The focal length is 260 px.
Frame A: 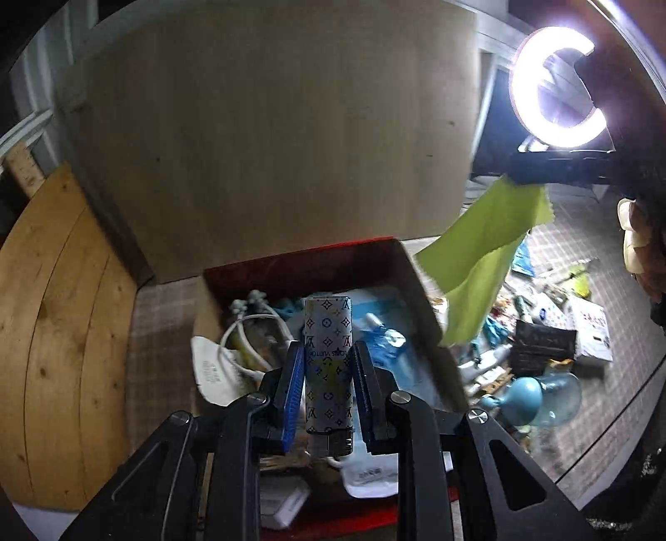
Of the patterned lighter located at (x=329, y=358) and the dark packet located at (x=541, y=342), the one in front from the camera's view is the patterned lighter.
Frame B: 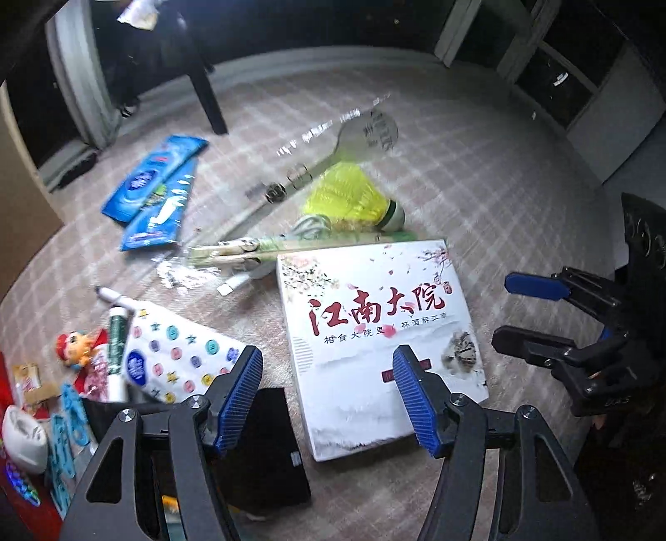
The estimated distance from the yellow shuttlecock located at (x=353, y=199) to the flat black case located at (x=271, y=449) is 18.1cm.
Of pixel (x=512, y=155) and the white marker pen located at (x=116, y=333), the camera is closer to the white marker pen located at (x=116, y=333).
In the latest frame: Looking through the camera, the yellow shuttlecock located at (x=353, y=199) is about 18.6cm away.
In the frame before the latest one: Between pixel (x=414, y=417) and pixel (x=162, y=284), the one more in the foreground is pixel (x=414, y=417).
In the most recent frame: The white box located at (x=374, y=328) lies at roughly 13.6cm from the camera.
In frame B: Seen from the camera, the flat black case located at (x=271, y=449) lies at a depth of 12.6cm.
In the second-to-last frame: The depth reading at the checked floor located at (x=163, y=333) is 33.1cm.
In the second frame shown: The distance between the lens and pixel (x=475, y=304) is 19.4cm.
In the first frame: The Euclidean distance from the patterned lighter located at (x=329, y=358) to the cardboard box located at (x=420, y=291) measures 18.6cm.
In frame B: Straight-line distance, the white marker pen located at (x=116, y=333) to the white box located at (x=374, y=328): 16.8cm.
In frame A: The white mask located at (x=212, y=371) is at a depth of 23.3cm.
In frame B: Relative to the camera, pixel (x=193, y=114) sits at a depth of 24.6cm.
